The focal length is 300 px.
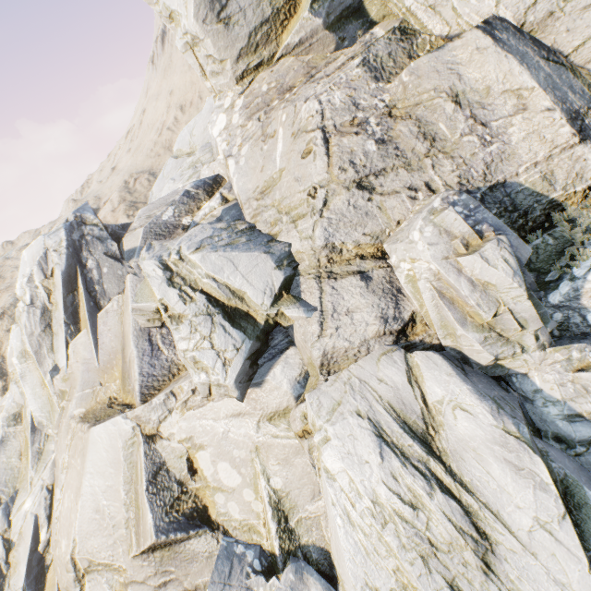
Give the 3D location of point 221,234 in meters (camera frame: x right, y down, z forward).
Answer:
(-2.52, -2.08, 10.02)

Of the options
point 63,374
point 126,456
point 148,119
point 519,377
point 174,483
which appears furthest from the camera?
point 148,119

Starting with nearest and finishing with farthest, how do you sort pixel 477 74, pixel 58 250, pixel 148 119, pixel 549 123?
1. pixel 549 123
2. pixel 477 74
3. pixel 58 250
4. pixel 148 119

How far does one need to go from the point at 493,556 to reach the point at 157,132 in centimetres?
4579

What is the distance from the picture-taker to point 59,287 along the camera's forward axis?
12.3 meters

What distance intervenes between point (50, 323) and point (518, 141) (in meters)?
17.8

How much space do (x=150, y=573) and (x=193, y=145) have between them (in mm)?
21701

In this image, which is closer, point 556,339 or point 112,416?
point 556,339

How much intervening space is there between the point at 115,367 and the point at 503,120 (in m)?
14.6

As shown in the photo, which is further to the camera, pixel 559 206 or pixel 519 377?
pixel 559 206

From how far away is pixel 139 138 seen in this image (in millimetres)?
41531

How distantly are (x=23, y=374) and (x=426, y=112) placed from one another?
19.3m

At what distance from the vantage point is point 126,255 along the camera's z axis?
39.7 feet

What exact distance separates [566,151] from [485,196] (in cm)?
190

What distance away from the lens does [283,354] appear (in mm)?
8844

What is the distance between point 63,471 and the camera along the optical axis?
34.8ft

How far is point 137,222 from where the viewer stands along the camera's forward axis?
12695 millimetres

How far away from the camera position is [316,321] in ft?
27.0

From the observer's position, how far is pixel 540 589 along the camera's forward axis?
495 cm

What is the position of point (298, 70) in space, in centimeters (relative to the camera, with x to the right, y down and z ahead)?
(12, -839, 1102)

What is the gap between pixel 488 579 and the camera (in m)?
5.23

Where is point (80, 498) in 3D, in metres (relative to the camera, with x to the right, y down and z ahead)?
(-7.10, 6.70, 9.77)

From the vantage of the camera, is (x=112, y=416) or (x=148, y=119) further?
(x=148, y=119)
